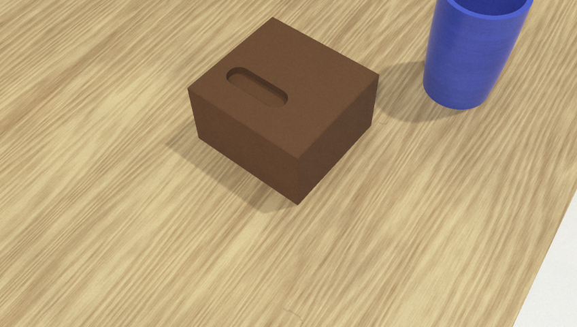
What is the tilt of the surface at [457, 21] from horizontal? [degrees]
90 degrees
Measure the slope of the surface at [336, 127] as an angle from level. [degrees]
90 degrees
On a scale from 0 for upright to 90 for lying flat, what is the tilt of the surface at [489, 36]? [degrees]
0 degrees
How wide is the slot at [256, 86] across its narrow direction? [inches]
0.4 in
